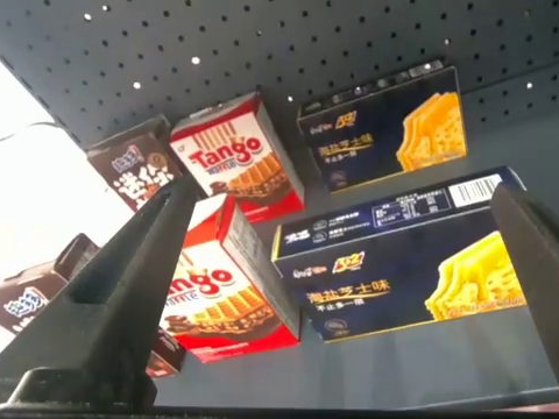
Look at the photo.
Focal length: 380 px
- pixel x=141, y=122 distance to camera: 44 cm.
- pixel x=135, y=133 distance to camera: 41 cm.
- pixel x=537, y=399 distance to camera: 22 cm.
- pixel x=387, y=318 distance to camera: 28 cm.
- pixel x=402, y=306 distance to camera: 27 cm.
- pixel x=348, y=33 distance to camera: 37 cm.
